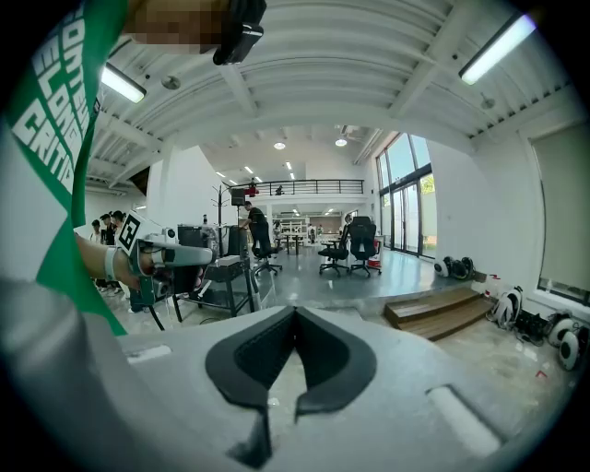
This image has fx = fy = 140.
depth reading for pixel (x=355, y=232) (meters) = 2.3
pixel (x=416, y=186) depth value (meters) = 3.1
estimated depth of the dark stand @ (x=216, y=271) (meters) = 1.2
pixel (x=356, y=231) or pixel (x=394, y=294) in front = pixel (x=394, y=294)
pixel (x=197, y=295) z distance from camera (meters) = 1.4
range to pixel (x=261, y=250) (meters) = 2.5
